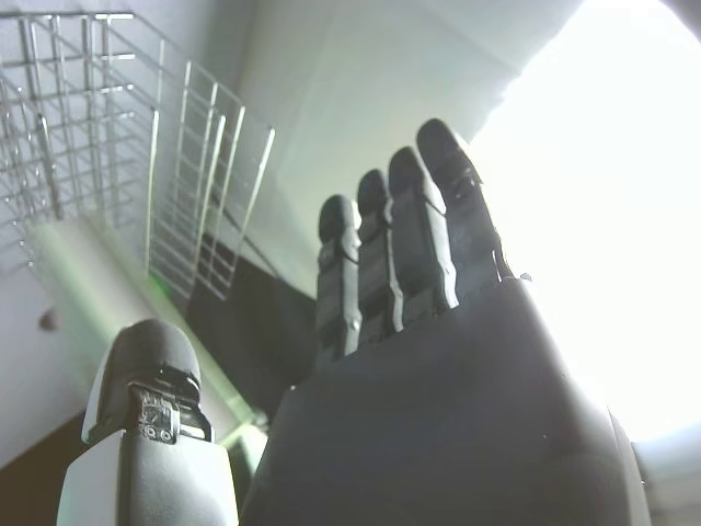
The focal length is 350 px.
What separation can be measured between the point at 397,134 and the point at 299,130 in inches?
4.49

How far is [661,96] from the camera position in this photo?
29.6 cm

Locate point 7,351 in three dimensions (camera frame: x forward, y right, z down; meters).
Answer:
(0.389, -0.409, 0.088)

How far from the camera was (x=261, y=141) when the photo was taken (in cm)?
41.0

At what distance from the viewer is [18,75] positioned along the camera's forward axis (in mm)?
218

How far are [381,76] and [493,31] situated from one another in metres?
0.107

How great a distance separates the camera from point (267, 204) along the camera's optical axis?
0.478m

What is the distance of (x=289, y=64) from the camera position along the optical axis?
0.370 meters

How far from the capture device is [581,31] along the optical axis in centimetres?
28.8

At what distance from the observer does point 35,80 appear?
227mm

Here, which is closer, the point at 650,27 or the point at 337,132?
the point at 650,27

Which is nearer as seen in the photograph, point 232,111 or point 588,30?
point 588,30

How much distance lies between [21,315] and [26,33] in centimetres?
29.5

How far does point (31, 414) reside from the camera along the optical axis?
52.1 cm

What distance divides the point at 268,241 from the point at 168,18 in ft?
0.933

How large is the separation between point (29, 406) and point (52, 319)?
0.201 metres

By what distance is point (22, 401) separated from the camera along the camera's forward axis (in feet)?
1.568

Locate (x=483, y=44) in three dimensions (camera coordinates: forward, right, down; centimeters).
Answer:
(31.4, 10.0, -20.3)

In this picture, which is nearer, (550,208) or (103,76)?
(103,76)

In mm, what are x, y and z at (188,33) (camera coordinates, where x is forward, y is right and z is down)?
(300, -156, -205)

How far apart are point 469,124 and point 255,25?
0.238 metres
